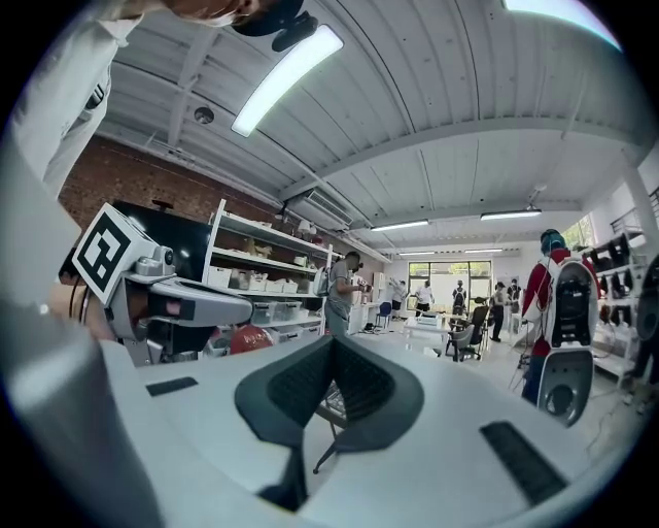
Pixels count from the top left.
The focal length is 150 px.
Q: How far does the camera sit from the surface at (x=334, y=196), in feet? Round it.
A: 9 ft
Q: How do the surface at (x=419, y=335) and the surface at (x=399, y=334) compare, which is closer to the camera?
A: The surface at (x=419, y=335)
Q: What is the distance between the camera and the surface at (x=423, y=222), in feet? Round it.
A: 8 ft
